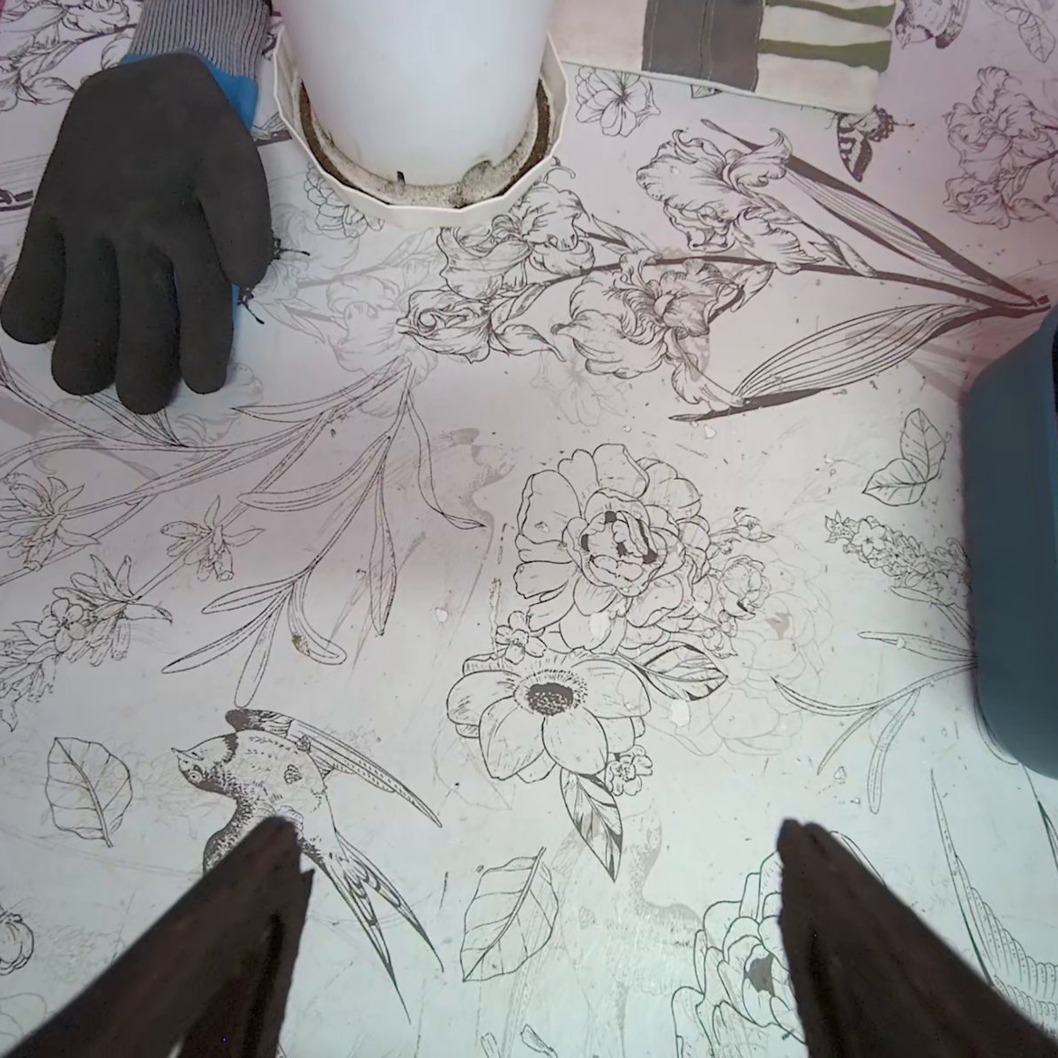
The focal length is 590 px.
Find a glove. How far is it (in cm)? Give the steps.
Pixel: (146, 226)
Edges: (50, 159), (271, 230)
Size in pixels = sqrt((271 - 50)^2 + (230 - 159)^2) = 232 px
Actual size ≈ 11.3 cm
Depth = focal length * actual size / size in pixels = 590 * 11.3 / 232 = 28.7 cm
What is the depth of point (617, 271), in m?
0.35
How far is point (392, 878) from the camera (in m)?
0.27
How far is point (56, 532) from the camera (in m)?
0.29
